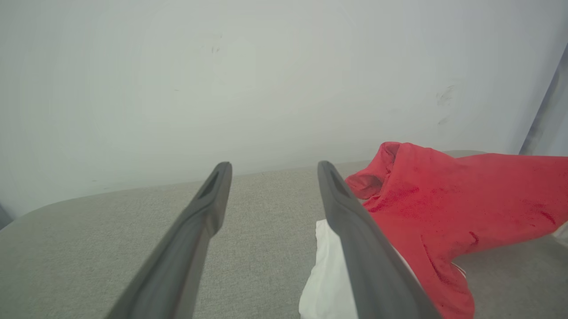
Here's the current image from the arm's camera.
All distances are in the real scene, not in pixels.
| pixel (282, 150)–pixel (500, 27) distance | 81.3 centimeters |
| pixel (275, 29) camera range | 53.0 centimeters |
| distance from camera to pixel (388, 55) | 61.5 centimeters |
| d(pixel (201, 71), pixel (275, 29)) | 21.0 centimeters |
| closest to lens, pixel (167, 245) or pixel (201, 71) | Pixel (167, 245) |
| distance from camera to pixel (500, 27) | 65.2 centimeters |
